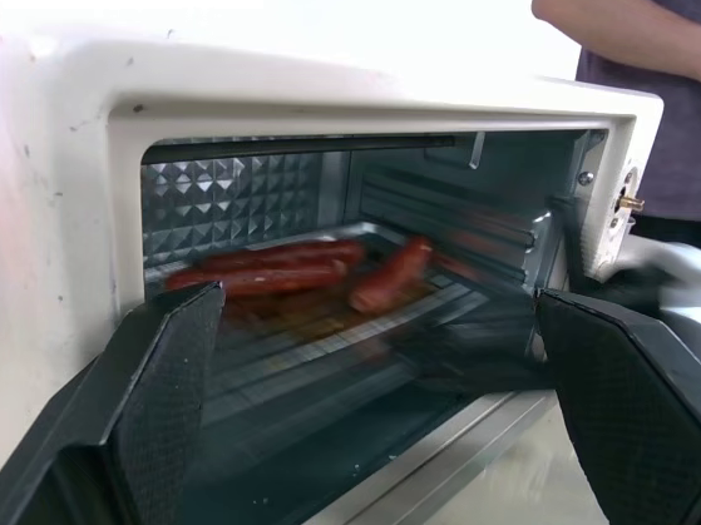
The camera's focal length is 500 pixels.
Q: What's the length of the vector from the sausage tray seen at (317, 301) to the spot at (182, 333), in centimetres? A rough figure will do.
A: 26 cm
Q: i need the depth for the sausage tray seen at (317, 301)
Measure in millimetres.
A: 342 mm
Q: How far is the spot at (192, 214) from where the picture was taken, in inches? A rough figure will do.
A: 14 in
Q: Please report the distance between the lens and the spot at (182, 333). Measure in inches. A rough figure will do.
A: 3 in
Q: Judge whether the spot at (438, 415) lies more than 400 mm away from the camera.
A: nope
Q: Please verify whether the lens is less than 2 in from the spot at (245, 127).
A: nope
